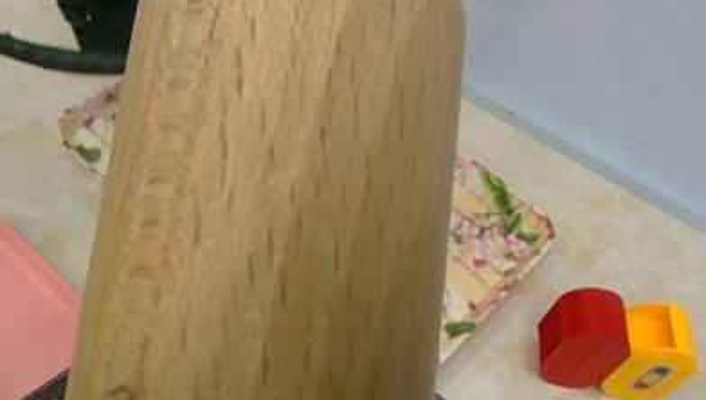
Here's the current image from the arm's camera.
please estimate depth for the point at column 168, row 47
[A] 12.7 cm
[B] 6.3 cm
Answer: B
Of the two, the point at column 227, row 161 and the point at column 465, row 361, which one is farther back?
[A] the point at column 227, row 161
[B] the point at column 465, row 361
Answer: B
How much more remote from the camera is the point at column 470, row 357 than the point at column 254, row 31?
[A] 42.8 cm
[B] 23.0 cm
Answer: A
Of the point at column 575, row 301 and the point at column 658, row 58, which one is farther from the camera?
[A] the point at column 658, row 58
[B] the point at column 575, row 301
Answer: A
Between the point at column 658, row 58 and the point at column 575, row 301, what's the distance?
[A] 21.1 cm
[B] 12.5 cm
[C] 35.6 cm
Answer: A
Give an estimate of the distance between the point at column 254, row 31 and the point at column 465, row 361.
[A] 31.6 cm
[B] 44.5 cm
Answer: B
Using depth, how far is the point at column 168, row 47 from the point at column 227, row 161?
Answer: 1.3 cm
